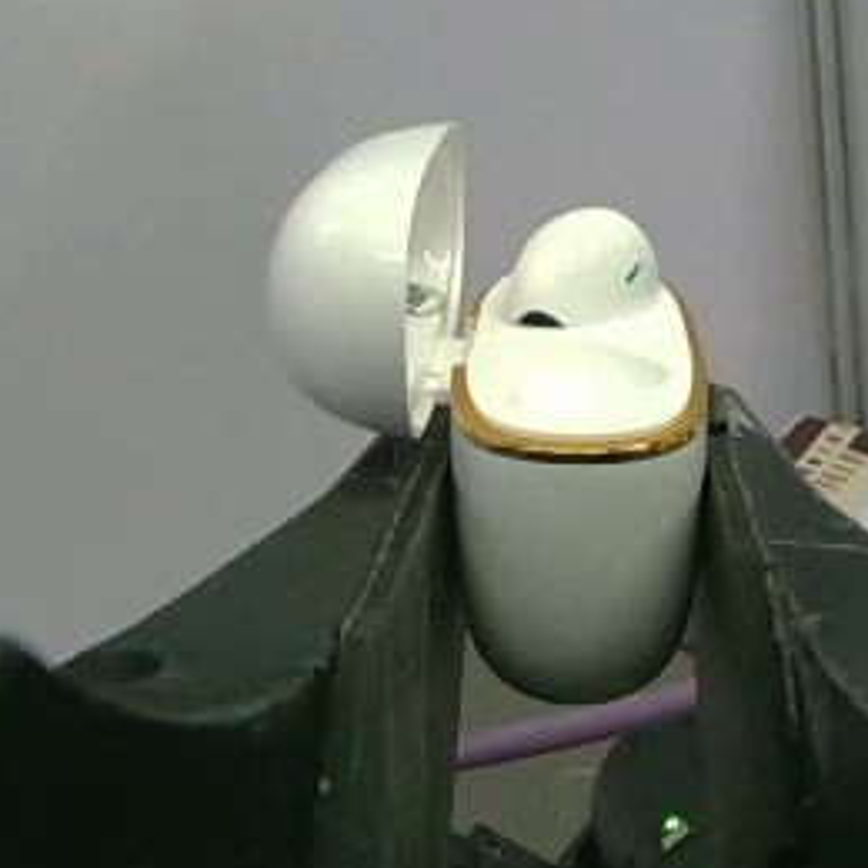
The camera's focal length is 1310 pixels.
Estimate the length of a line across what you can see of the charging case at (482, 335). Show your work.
True span ≈ 5.9 cm
Edge pixels: (353, 147), (684, 629)
Span in pixels = √((684 - 353)² + (629 - 147)²) = 585 px
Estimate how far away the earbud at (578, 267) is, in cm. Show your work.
True span ≈ 1.5 cm
Edge pixels: (515, 267), (656, 267)
Span in pixels = 656 - 515 = 141 px
Distance = focal length × true span / span in pixels = 1310 × 1.5 / 141 = 13.9 cm
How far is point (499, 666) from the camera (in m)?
0.115
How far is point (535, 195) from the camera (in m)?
0.923
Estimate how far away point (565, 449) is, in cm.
10.6
